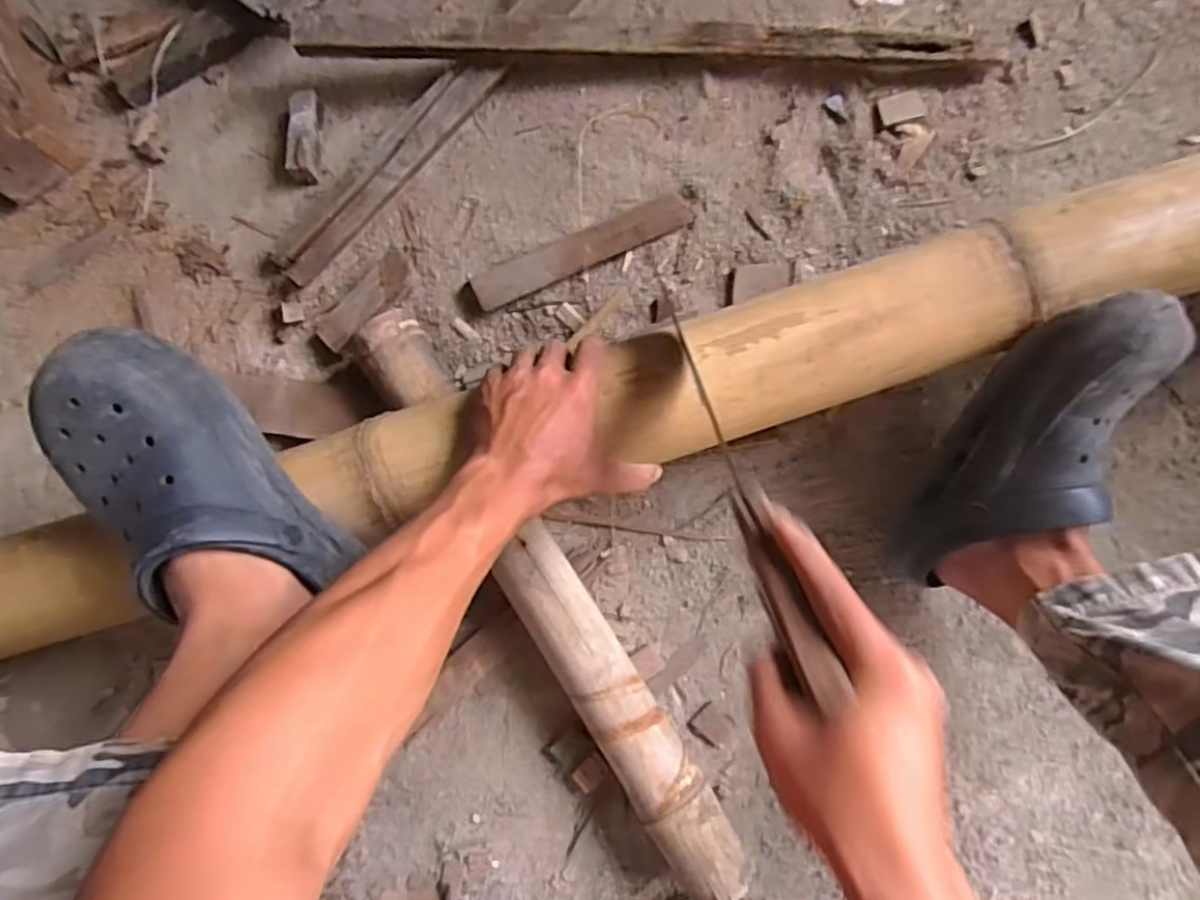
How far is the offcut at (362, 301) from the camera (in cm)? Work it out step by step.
Opposite edges: (323, 343), (408, 260)
True size ≈ 10.9 cm
Size in the image = √((408 − 323)² + (343 − 260)²) = 119 px
Focal length ≈ 700 px
Depth = focal length × true size / size in the image = 700 × 10.9 / 119 = 64.1 cm
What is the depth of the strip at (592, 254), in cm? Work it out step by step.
Opposite edges: (474, 297), (686, 203)
True size ≈ 21.5 cm
Size in the image = √((686 − 474)² + (297 − 203)²) = 232 px
Depth = focal length × true size / size in the image = 700 × 21.5 / 232 = 64.9 cm
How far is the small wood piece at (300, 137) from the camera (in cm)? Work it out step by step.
Opposite edges: (302, 89), (302, 185)
True size ≈ 9.0 cm
Size in the image = 185 − 89 = 96 px
Depth = focal length × true size / size in the image = 700 × 9.0 / 96 = 65.6 cm
